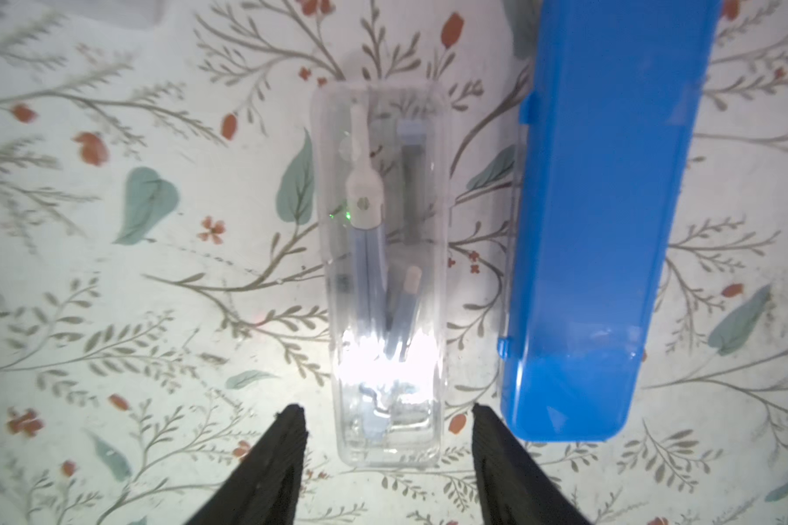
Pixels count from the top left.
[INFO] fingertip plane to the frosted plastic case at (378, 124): 55 millimeters
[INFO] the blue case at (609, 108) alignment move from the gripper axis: right 70 millimeters; up 86 millimeters
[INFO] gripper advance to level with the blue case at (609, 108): 42 millimeters
